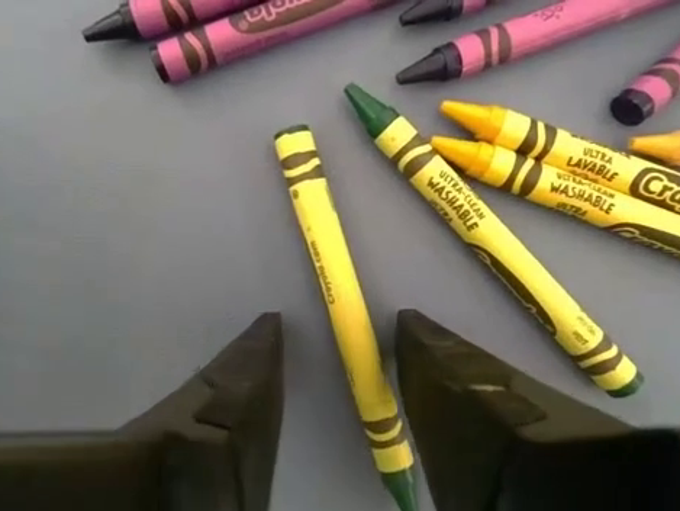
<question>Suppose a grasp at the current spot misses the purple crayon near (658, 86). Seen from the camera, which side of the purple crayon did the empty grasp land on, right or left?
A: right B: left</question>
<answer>B</answer>
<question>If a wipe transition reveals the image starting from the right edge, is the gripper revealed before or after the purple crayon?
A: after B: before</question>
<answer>A</answer>
